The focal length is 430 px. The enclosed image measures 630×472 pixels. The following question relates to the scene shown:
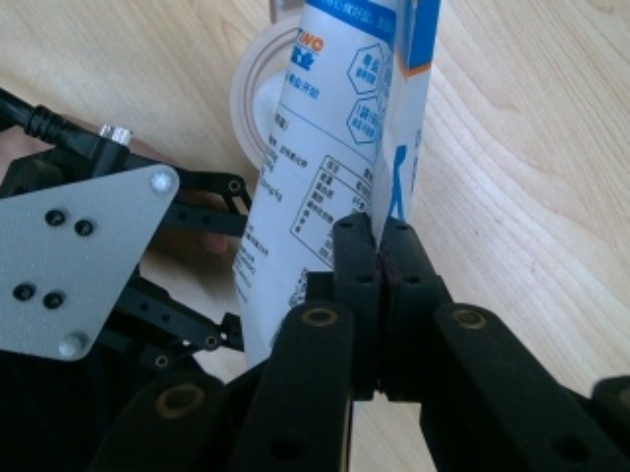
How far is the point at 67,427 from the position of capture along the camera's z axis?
0.29 m

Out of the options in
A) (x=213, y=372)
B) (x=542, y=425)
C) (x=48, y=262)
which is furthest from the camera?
(x=213, y=372)

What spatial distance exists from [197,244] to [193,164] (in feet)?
0.17

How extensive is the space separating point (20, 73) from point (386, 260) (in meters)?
0.28

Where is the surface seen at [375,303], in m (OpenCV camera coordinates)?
(0.012, 0.013, 0.081)

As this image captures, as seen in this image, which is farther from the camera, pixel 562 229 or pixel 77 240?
pixel 562 229

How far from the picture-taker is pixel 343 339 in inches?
2.65

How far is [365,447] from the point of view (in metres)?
0.28

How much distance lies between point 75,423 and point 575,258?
35.6 cm

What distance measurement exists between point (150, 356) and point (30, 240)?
0.278 ft

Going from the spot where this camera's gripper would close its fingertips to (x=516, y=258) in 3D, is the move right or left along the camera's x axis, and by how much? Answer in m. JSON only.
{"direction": "right", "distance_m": 0.122}

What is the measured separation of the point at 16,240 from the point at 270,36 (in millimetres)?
122

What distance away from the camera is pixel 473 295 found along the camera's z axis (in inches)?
11.07

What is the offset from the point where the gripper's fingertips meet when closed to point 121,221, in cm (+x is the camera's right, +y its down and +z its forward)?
(-6.9, -1.1, 1.3)

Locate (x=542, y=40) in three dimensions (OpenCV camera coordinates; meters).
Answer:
(0.153, -0.132, 0.278)

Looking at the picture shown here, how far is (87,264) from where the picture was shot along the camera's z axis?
12.4cm

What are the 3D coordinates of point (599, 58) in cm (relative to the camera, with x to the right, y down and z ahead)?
(19.4, -12.1, 28.0)

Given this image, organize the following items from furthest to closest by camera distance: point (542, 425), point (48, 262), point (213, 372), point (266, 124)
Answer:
point (213, 372) → point (266, 124) → point (48, 262) → point (542, 425)

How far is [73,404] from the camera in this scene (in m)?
0.29

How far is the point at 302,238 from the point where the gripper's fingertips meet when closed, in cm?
3.8

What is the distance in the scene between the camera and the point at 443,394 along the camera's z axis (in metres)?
0.07

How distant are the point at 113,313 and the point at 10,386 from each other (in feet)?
0.50

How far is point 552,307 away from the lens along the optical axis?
0.930ft

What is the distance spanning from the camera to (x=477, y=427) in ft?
0.18

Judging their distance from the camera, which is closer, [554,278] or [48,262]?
[48,262]

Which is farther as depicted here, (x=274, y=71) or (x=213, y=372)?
(x=213, y=372)

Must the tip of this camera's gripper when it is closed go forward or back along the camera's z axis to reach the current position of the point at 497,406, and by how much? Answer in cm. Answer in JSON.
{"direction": "back", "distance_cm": 5.9}
